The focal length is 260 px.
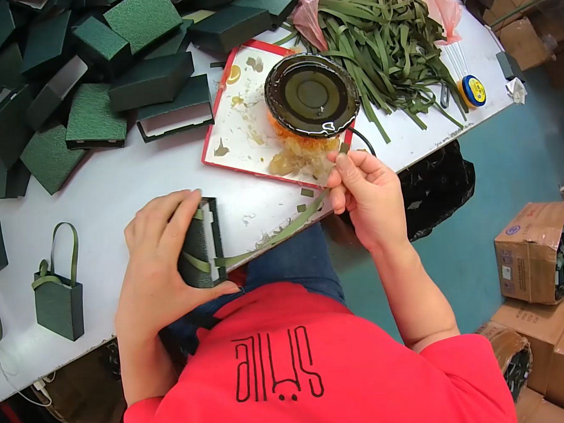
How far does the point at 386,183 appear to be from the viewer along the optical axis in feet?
0.88

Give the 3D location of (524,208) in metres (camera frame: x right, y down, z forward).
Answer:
(1.738, -0.059, 1.239)

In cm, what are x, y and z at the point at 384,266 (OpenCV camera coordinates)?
(12.4, 6.5, 29.0)

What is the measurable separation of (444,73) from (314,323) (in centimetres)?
53.3

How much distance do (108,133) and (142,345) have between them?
26.9 cm

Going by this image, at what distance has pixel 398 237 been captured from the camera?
26.2cm

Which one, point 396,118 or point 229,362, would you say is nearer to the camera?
point 229,362

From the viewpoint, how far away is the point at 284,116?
0.28 m

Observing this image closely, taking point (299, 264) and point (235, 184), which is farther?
point (299, 264)

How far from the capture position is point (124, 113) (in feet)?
0.96

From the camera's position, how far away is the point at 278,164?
338 mm

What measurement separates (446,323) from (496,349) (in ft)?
3.87

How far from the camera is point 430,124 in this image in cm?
40.4

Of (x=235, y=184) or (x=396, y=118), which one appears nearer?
(x=235, y=184)

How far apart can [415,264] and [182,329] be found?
1.433ft

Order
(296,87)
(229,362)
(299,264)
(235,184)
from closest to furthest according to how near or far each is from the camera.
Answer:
(229,362) → (296,87) → (235,184) → (299,264)

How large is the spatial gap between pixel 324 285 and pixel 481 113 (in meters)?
0.53

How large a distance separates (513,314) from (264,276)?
177.1 cm

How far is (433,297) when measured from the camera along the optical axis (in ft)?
0.93

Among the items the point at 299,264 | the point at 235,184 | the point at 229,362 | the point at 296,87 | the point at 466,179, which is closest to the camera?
the point at 229,362

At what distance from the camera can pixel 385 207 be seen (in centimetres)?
26.1

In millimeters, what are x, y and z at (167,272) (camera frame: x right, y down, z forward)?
(-109, 56, 222)

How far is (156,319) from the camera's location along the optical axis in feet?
0.74
